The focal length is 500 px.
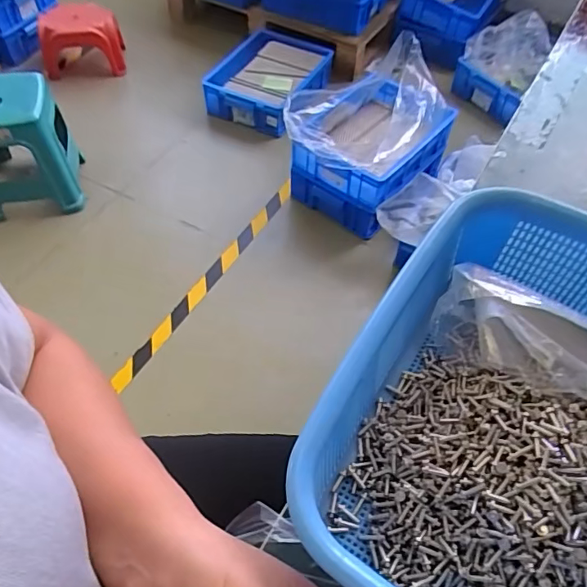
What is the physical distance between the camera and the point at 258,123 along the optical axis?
1795mm

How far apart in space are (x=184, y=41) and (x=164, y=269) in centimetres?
104.0

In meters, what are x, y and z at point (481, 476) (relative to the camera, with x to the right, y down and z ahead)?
(0.104, 0.102, 0.268)

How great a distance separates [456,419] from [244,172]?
158.7cm

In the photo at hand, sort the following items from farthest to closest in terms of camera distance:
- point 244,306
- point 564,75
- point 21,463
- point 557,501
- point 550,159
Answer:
point 244,306, point 564,75, point 550,159, point 557,501, point 21,463

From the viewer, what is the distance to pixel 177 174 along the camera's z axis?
1.917 meters

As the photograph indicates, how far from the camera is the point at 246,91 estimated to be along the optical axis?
1780 millimetres

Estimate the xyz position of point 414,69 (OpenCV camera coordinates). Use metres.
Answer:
(0.331, -0.597, 1.499)

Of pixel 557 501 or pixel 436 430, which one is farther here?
pixel 436 430

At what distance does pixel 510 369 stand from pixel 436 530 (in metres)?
0.119

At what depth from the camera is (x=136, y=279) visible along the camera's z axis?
147.3 cm

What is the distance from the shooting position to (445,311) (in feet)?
1.113

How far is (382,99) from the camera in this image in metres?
1.621

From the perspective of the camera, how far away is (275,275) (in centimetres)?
143.6

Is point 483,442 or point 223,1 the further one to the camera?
point 223,1

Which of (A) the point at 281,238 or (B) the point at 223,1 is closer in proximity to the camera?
(A) the point at 281,238

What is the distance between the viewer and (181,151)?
1907 mm

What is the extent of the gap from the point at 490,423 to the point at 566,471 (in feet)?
0.149

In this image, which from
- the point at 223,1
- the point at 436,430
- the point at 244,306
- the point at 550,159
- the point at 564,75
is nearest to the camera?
the point at 436,430

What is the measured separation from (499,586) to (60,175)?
1569 mm

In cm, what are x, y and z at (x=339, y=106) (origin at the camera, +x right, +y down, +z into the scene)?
(12.8, -50.8, 151.5)

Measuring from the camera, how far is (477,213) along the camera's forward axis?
36.5 centimetres

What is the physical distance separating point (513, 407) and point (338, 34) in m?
1.876
